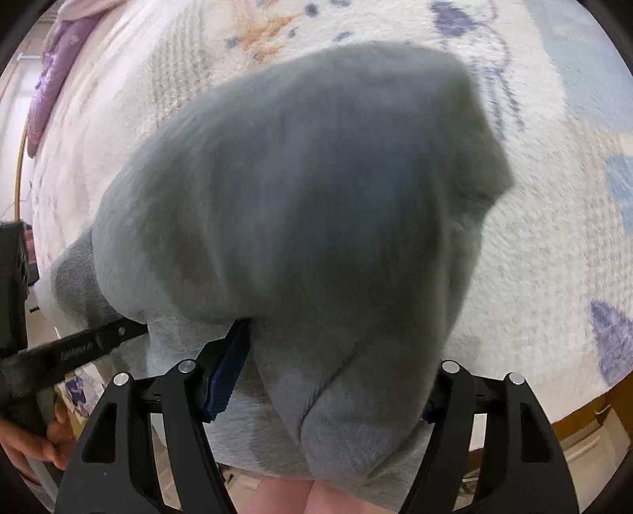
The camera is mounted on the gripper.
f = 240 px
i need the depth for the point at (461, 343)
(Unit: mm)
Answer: Approximately 133 millimetres.
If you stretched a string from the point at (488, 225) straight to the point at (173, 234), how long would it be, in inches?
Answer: Looks like 6.8 inches.
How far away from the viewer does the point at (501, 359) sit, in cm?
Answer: Around 12.5 centimetres.
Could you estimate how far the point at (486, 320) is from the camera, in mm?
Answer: Estimated at 127 millimetres.
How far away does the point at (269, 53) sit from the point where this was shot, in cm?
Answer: About 13.1 centimetres.
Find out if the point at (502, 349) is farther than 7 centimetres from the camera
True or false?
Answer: True.
